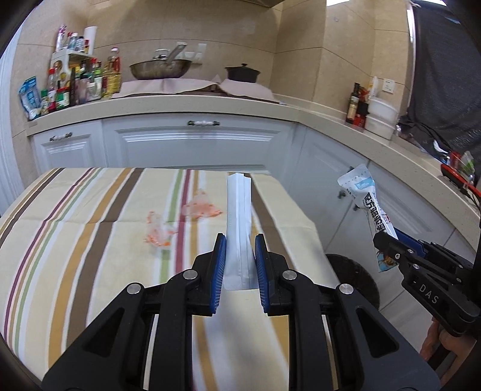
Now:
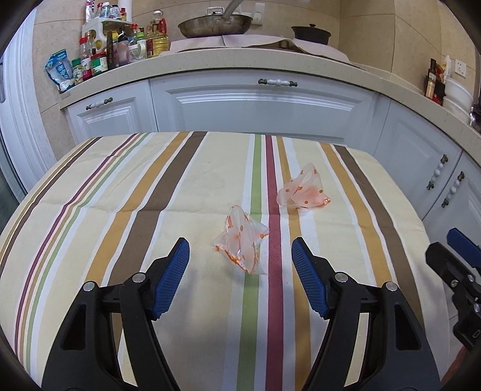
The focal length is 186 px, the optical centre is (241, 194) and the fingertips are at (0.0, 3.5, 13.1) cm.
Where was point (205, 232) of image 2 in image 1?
[142, 233]
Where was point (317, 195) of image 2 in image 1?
[211, 208]
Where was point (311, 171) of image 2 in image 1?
[211, 194]
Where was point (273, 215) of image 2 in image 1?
[181, 222]
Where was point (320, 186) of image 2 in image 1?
[214, 202]
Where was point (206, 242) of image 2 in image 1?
[141, 239]
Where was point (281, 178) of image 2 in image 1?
[191, 200]
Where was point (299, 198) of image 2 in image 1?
[196, 210]
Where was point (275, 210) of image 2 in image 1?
[183, 219]
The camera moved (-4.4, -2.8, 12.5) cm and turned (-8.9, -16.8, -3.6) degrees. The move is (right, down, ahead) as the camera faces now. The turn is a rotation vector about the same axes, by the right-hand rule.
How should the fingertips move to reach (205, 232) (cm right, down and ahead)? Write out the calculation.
In image 1: (142, 233)
Lens distortion: too large to triangulate
Depth ~ 17.9 cm
Right of the camera = (x - centre x) * depth / focal length = (205 - 241) * 17.9 / 186 = -3.5 cm
Down from the camera = (y - centre y) * depth / focal length = (232 - 194) * 17.9 / 186 = 3.7 cm
Offset = (right, down, depth) - fingertips = (-3.5, 3.7, 17.9) - (0.0, 3.5, 13.1) = (-3.5, 0.2, 4.8) cm
Between the fingers? no
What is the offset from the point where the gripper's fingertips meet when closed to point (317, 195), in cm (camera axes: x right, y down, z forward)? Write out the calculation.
In image 1: (211, 208)
Lens distortion: too large to triangulate
Depth ~ 19.3 cm
Right of the camera ~ 8.4 cm
Down from the camera ~ 0.1 cm
Offset = (right, down, depth) - fingertips = (8.4, 0.1, 19.3) - (0.0, 3.5, 13.1) = (8.4, -3.4, 6.2) cm
Between the fingers? no
